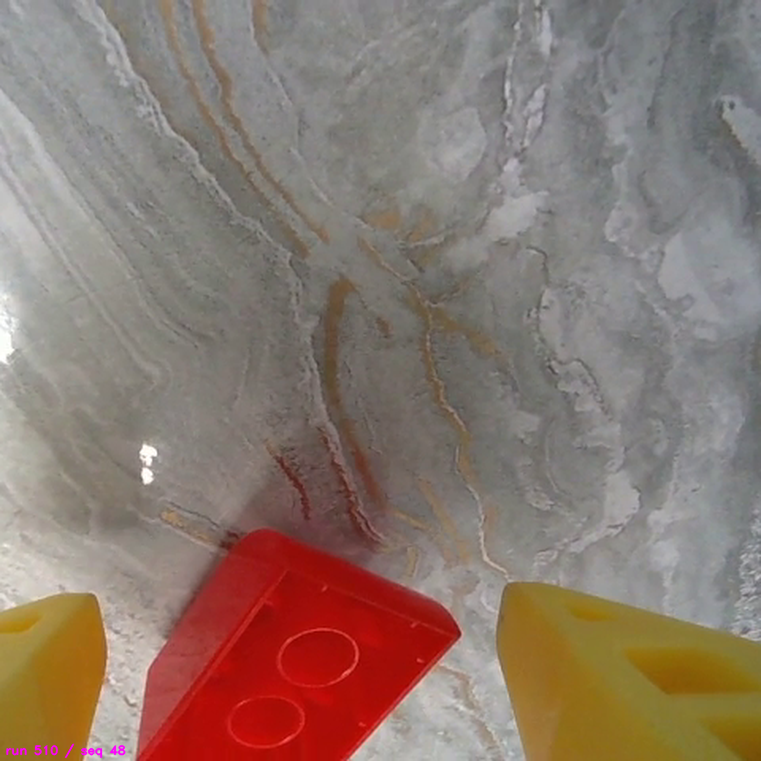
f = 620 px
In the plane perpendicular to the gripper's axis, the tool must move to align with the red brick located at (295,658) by 0.1 cm left and 0.5 cm down.
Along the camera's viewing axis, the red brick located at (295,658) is 9.3 cm out.
